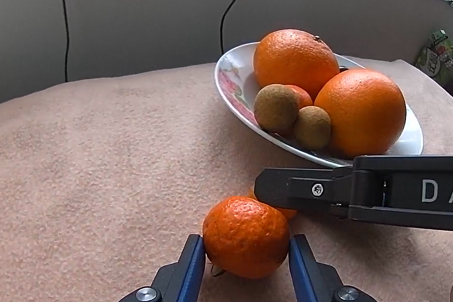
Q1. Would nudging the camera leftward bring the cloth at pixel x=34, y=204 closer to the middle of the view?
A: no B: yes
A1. B

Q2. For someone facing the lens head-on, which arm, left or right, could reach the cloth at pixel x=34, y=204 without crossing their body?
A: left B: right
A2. B

